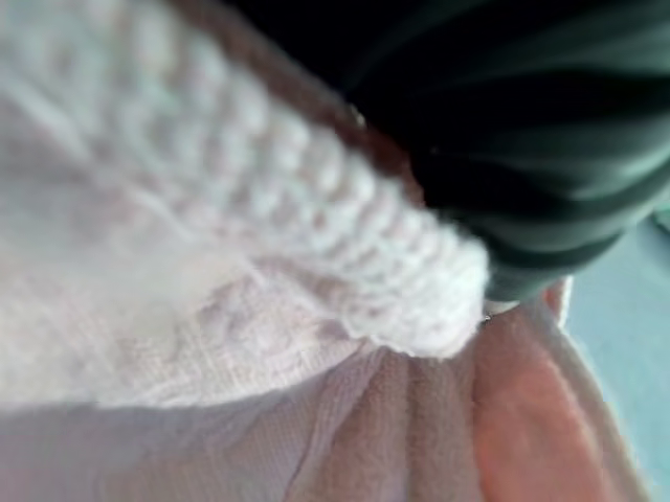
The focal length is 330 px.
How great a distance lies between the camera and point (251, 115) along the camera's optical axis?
72 millimetres

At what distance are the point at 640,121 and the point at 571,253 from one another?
4.0 cm

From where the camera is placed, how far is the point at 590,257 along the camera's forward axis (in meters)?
0.079

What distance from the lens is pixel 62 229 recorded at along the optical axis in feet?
0.255

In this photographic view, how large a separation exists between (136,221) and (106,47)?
1.67 inches

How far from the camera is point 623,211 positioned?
76 mm

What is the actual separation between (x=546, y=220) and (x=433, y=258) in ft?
0.085

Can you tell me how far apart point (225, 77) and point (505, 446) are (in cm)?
13.0

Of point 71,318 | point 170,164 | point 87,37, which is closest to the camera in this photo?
point 87,37

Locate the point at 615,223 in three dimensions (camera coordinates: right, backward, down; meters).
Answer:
(0.062, -0.075, -0.011)

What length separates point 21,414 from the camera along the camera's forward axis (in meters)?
0.113

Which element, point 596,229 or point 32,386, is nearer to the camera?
point 596,229

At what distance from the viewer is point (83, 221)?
76 mm

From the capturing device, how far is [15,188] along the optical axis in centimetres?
6.7

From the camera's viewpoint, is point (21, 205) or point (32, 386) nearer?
point (21, 205)

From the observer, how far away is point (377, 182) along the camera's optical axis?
0.081 meters

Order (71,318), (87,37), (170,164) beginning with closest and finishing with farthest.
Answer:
(87,37) < (170,164) < (71,318)

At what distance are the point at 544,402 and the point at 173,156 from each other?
0.113 m

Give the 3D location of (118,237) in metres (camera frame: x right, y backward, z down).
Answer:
(-0.054, -0.080, -0.008)

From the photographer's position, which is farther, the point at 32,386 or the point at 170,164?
the point at 32,386

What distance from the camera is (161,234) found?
0.082m

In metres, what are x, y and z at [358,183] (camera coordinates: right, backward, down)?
(0.004, -0.080, -0.021)

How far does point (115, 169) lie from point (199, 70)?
2.7 centimetres
